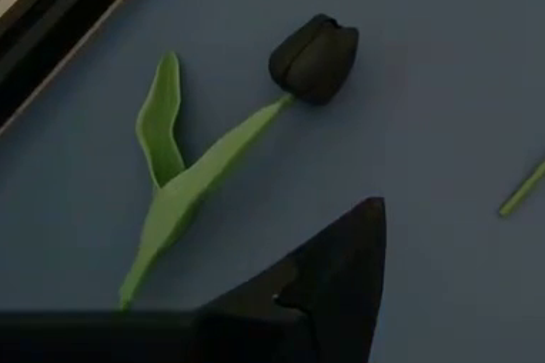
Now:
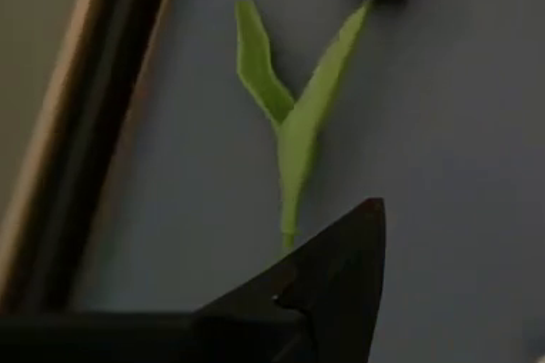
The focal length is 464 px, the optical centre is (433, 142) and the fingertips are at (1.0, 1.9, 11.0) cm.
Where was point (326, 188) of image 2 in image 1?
[180, 264]
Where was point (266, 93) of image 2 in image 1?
[157, 153]
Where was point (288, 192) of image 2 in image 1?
[142, 257]
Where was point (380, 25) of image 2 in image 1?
[293, 120]
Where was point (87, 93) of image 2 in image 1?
out of view
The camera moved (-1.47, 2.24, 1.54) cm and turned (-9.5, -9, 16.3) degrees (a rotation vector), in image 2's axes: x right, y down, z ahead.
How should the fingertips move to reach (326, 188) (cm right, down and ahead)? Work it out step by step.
In image 1: (180, 264)
Lens distortion: small
With the camera's turn undone = (180, 264) rotated by (9.5, 9, -16.3) degrees = (303, 230)
Parallax in y = 230 - 188 = 42 px
Pixels from centre = 230 - 142 = 88 px
Depth = (focal length * move down - pixels from centre * move ahead) / parallax = (464 * 2.24 - 88 * 1.54) / 42 = (1039.36 - 135.52) / 42 = 903.84 / 42 = 21.5 cm
Right of the camera = (x - centre x) * depth / focal length = (326 - 433) * 21.5 / 464 = -5.0 cm
Down from the camera = (y - centre y) * depth / focal length = (188 - 142) * 21.5 / 464 = 2.1 cm
From the fingertips = (right, down, depth) - fingertips = (-5.0, 2.1, 21.5) - (1.0, 1.9, 11.0) = (-6.0, 0.2, 10.5) cm
If I closed now, would that point be between the fingertips? no
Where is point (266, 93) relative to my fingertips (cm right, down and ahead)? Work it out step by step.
In image 1: (157, 153)
Lens distortion: small
With the camera's turn undone = (157, 153) rotated by (9.5, 9, -16.3) degrees = (250, 140)
Parallax in y = 140 - 93 = 47 px
Pixels from centre = 140 - 142 = -2 px
Depth = (focal length * move down - pixels from centre * move ahead) / parallax = (464 * 2.24 - (-2) * 1.54) / 47 = (1039.36 - (-3.08)) / 47 = 1042.44 / 47 = 22.2 cm
Right of the camera = (x - centre x) * depth / focal length = (266 - 433) * 22.2 / 464 = -8.0 cm
Down from the camera = (y - centre y) * depth / focal length = (93 - 142) * 22.2 / 464 = -2.3 cm
From the fingertips = (right, down, depth) - fingertips = (-8.0, -2.3, 22.2) - (1.0, 1.9, 11.0) = (-9.0, -4.2, 11.2) cm
If I closed now, would that point be between the fingertips? no
